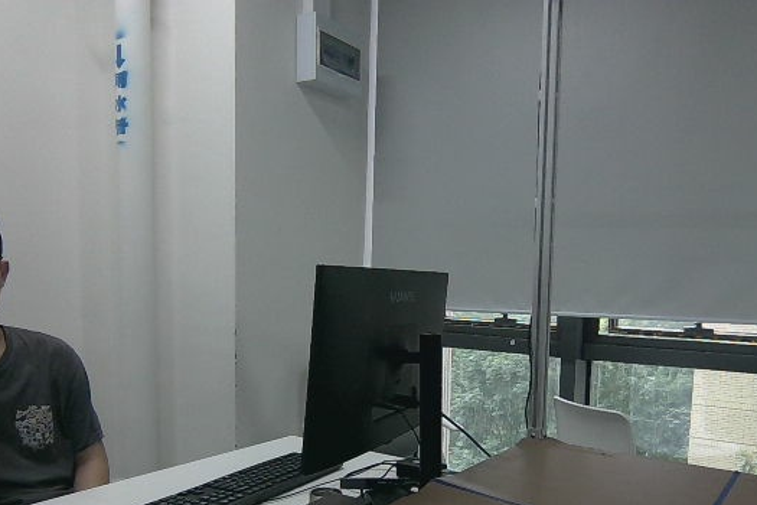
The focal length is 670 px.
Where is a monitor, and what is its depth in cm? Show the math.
Location: (378, 318)
Edges: (372, 449), (382, 269)
Span in the image = sqrt((382 - 372)^2 + (449 - 269)^2) = 180 px
Physical span ≈ 31.8 cm
Distance = focal length * physical span / span in the image = 670 * 31.8 / 180 = 118.4 cm
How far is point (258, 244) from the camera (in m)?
2.42
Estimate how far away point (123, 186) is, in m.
2.39
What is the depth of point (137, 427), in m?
2.51
